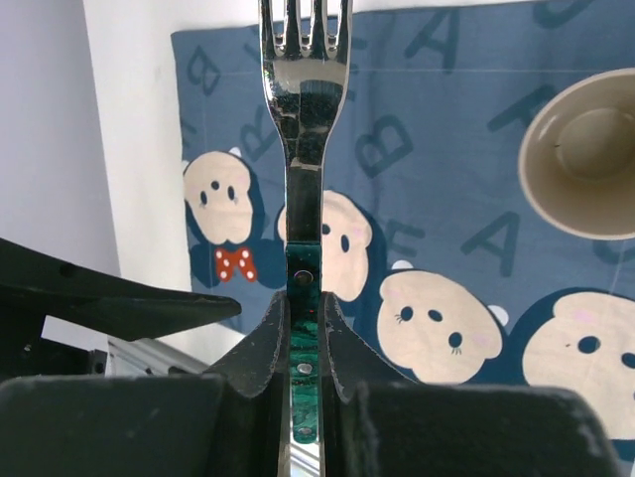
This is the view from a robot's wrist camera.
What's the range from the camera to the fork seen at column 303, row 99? 0.111 meters
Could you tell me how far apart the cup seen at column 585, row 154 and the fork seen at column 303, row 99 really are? 0.295 meters
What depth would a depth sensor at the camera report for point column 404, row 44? 0.359 meters
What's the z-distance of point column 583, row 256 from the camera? 0.325 meters
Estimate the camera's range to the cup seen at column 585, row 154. 0.307 meters
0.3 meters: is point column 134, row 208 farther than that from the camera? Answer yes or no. yes
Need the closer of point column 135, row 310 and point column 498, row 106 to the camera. point column 135, row 310
